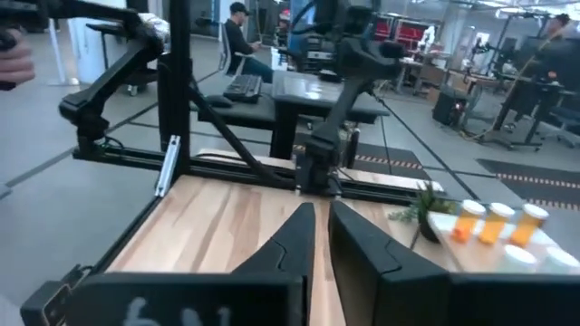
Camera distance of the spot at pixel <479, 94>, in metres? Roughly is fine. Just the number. 4.5
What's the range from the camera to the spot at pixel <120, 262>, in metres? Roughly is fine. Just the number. 0.5
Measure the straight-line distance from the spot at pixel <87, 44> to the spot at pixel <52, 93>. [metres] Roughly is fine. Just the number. 0.8
